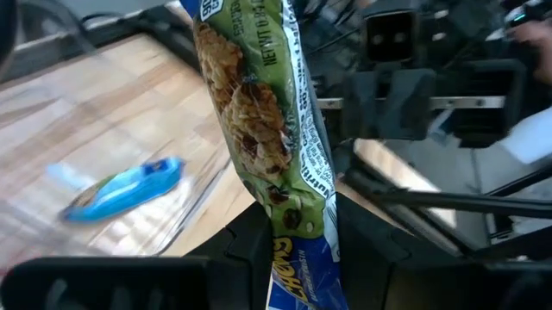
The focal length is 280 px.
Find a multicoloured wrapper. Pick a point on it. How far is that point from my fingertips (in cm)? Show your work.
Where the fingertips would meet: at (303, 206), depth ≈ 11.0 cm
Multicoloured wrapper: at (246, 29), depth ≈ 7.3 cm
Forward = object depth − fingertip depth = 7.3 − 11.0 = -3.7 cm
Right of the fingertips ≈ -1.8 cm
Down from the fingertips ≈ -5.3 cm
Distance = √(forward² + right² + down²) = √((-3.7)² + (-1.8)² + (-5.3)²) = 6.7 cm
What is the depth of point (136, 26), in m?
0.461
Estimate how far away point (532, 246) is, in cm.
43.9
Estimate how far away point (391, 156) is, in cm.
63.7
